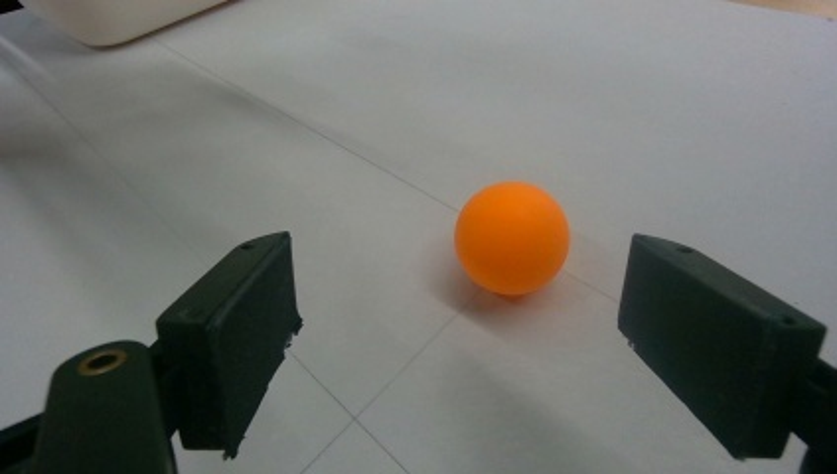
Can the hand, opened 70 millimeters, get around the orange ball? True or false?
Answer: True
please estimate depth for the orange ball
No need to be exact. Reply in plain English.
Answer: It's 137 millimeters away.
